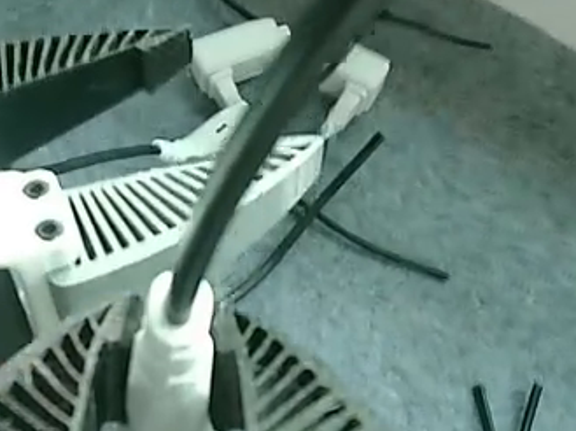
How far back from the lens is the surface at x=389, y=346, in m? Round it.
0.40 m
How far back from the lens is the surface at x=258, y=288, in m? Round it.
0.40 m
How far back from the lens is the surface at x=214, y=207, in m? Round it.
0.09 m
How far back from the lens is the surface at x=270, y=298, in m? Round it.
0.40 m
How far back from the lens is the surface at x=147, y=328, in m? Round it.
0.11 m
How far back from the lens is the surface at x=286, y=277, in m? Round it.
0.41 m
